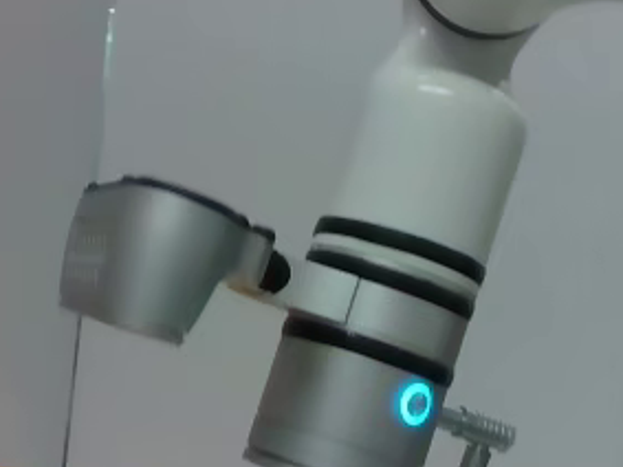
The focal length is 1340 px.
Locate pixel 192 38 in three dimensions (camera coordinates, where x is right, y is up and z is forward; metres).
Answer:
(-0.085, 0.139, 0.962)

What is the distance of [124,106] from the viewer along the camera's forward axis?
97.6cm

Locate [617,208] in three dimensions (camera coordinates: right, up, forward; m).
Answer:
(0.201, 0.016, 0.898)

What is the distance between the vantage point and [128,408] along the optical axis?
982 mm

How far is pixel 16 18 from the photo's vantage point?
0.843 m

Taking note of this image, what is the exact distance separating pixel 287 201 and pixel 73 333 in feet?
0.627

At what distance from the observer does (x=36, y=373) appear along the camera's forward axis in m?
0.933

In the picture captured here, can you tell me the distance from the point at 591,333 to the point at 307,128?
238 millimetres

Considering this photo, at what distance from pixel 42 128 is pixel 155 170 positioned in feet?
0.336

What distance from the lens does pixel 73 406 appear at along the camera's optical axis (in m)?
0.992

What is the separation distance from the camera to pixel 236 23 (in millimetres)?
953

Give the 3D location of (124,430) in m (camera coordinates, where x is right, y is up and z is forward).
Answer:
(-0.139, -0.146, 0.983)

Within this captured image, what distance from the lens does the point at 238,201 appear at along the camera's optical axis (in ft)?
3.138

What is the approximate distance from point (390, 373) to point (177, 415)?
0.531 m

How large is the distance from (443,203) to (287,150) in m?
0.482

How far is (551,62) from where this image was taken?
0.903m

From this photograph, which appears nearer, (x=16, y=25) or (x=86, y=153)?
(x=16, y=25)

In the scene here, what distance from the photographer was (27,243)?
0.894 m

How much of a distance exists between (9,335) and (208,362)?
0.151 m
